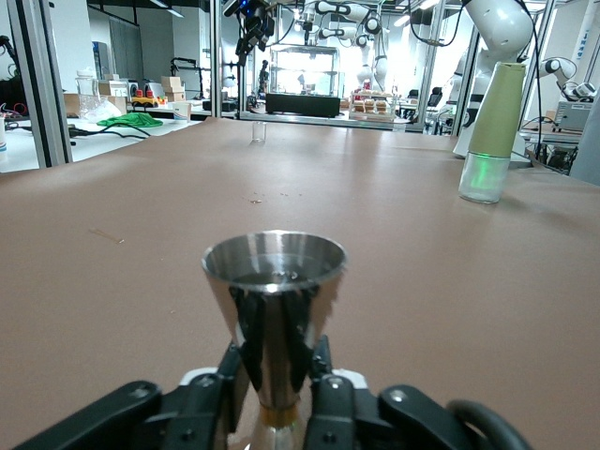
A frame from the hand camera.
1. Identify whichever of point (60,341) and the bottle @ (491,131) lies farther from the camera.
The bottle @ (491,131)
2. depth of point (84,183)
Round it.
59 centimetres
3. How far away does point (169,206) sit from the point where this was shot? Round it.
52 centimetres
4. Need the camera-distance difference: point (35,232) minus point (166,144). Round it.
-60 centimetres
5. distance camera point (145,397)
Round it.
11 centimetres
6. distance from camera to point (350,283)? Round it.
35 centimetres
